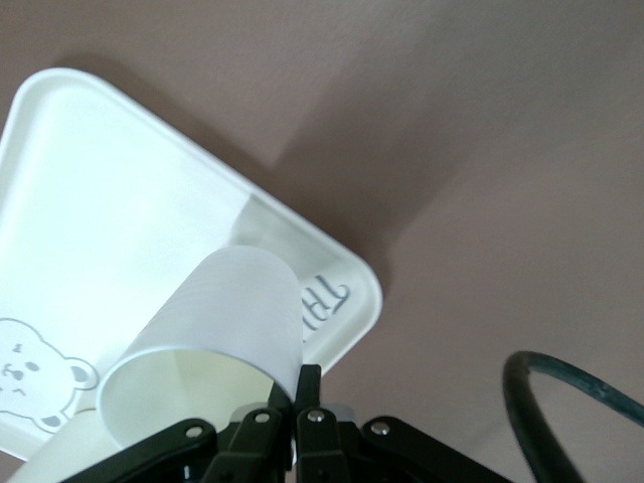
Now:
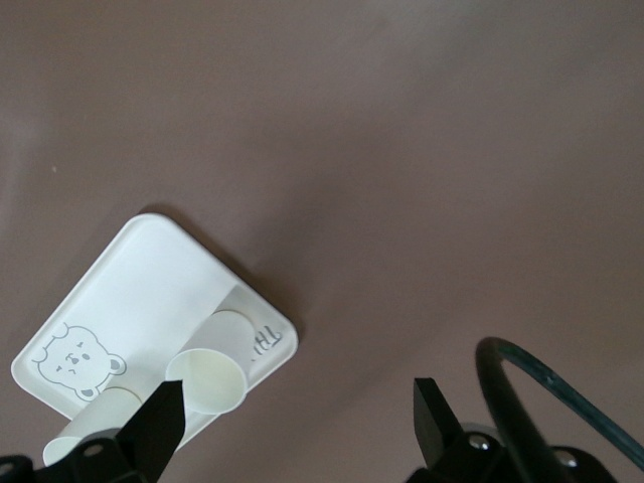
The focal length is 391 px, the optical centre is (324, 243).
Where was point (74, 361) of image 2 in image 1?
[18, 376]
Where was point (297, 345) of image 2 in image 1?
[381, 304]
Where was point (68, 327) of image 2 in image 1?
out of view
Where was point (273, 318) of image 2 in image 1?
[330, 256]
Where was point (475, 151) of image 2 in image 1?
out of view
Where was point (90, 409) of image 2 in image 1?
[39, 454]
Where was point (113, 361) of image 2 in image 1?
[75, 369]
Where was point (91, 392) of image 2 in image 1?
[56, 420]
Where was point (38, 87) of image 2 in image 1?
out of view
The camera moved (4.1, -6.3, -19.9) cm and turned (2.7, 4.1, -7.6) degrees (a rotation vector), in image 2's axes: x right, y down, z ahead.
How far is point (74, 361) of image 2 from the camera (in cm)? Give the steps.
In image 1: (18, 376)
Lens distortion: small
Without the rotation = (18, 376) rotated by (-2.7, -4.1, 7.6) degrees = (-53, 359)
Disparity in x = -53 - 74 = -127 px
Pixels from centre = -53 - 324 = -377 px
Depth = (focal length * move right - pixels from centre * move ahead) / disparity = (391 * 4.1 - (-377) * (-19.9)) / (-127) = (1603.1 - 7502.3) / (-127) = -5899.2 / (-127) = 46.5 cm
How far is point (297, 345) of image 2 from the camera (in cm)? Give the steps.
In image 1: (381, 304)
Lens distortion: small
Without the rotation = (381, 304) rotated by (-2.7, -4.1, 7.6) degrees = (343, 328)
Disparity in x = 343 - 297 = 46 px
Pixels from centre = 343 - 324 = 19 px
Depth = (focal length * move right - pixels from centre * move ahead) / disparity = (391 * 4.1 - 19 * (-19.9)) / 46 = (1603.1 - (-378.1)) / 46 = 1981.2 / 46 = 43.1 cm
